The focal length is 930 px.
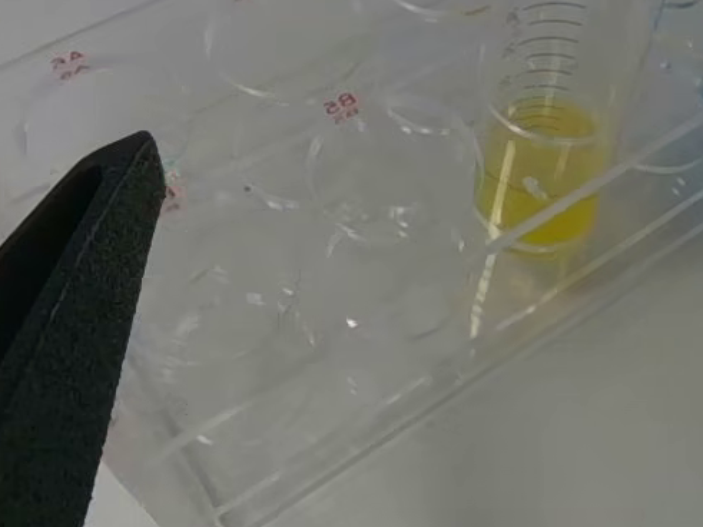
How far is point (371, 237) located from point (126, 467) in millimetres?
79

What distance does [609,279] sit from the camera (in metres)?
0.232

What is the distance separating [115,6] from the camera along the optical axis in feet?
0.915

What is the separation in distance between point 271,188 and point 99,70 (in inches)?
2.55

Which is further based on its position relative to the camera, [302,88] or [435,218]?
[302,88]

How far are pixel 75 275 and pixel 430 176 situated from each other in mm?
160

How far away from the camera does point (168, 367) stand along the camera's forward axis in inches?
8.74

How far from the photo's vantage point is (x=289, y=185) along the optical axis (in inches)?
9.67

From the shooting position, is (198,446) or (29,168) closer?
(198,446)

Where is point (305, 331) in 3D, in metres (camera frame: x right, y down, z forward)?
(-0.010, 0.016, 0.226)

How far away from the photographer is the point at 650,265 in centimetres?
23.4

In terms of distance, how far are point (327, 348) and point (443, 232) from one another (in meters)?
0.043

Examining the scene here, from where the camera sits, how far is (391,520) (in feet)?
0.681

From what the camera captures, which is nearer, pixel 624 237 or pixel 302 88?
pixel 624 237

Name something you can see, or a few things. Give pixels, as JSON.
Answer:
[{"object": "clear rack", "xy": [19, 125]}]

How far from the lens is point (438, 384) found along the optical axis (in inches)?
8.67

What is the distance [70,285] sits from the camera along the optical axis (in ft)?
0.305

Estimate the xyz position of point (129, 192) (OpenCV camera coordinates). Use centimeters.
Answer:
(-2.5, -0.9, 11.1)
